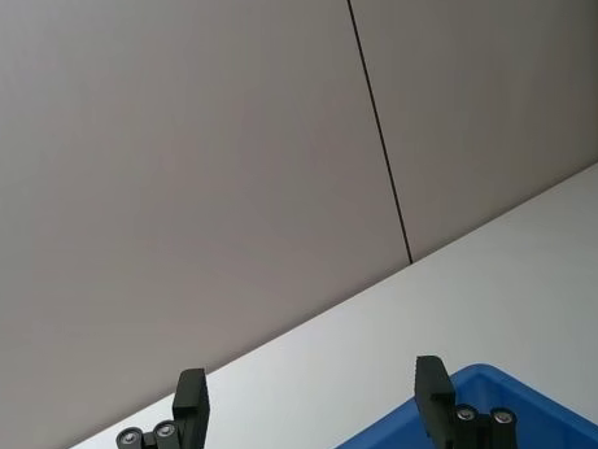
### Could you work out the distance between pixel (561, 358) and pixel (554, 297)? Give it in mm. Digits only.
96

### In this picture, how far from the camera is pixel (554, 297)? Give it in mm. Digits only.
515

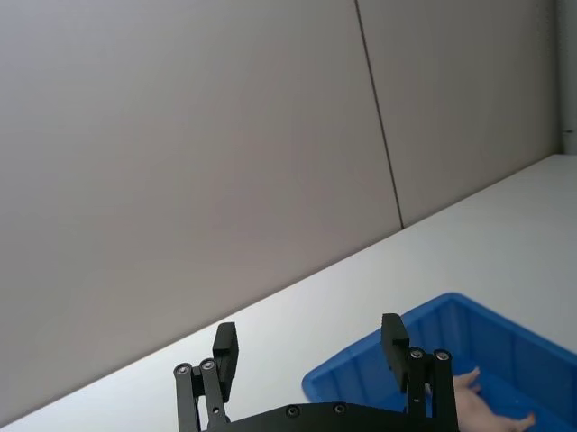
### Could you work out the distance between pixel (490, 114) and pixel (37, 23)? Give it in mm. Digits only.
742

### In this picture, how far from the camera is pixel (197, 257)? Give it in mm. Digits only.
517

